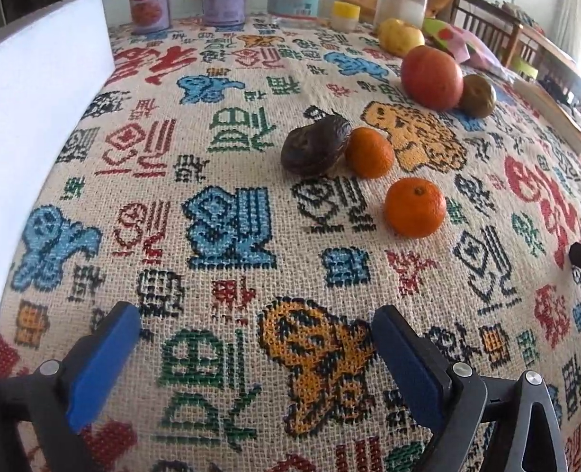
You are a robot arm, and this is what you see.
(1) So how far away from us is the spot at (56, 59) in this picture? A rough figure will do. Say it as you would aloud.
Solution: Thirteen centimetres
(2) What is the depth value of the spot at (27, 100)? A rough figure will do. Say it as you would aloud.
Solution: Eleven centimetres
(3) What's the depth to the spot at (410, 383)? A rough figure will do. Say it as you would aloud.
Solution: Eight centimetres
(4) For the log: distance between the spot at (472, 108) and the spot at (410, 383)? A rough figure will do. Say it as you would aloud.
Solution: Twenty-eight centimetres
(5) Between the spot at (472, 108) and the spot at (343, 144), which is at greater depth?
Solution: The spot at (472, 108)
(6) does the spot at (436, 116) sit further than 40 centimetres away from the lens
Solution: No
